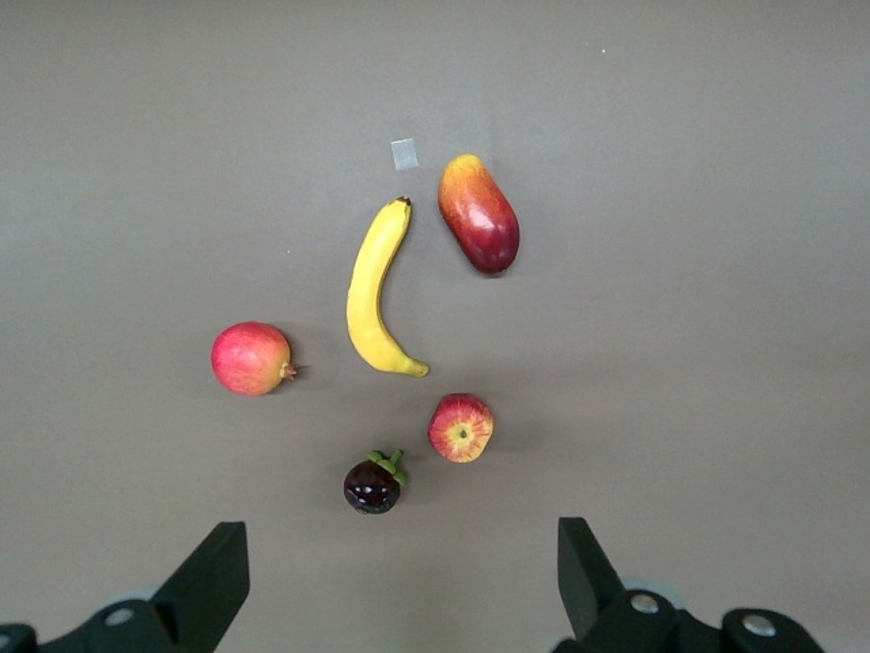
L/R offset to the banana at (374, 289) from the tips, in cm?
It comes to 5.7cm to the left.
Depth reading at the oblong red-and-yellow mango at (479, 212), in cm?
Somewhere near 50.8cm.
With depth held fixed, what translation aligns the gripper with the pink-red round fruit at (252, 357), in cm?
17.6cm to the left and 0.6cm up should do it.
How far in front of the end effector tip, along its axis, is the pink-red round fruit at (252, 357), in cm?
35.9cm more.
What lateral and vertical jog brings the TCP onto the line toward the oblong red-and-yellow mango at (479, 212), in cm?
4.8cm to the right and 14.7cm up should do it.
How far forward, along the gripper's axis, is the dark purple mangosteen at (374, 482) from the tips of the jaws, in cm?
About 38.4cm along the axis.
